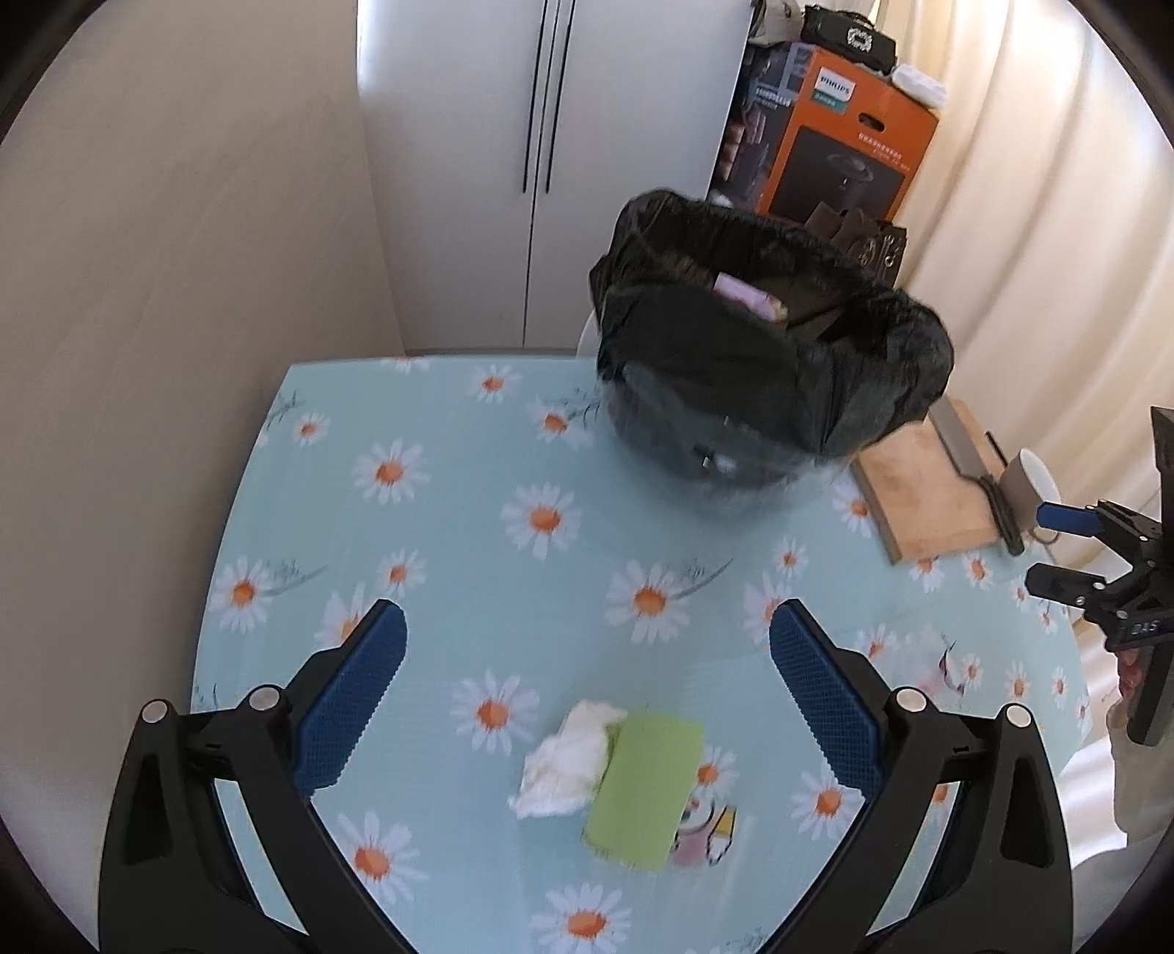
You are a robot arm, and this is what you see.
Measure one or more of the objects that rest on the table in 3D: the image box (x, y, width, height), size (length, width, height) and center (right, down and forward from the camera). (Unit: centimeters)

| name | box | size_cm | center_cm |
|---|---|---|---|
| green rectangular block | [584, 713, 120, 158] | [8.0, 4.1, 7.6] | [2.4, 16.8, 19.9] |

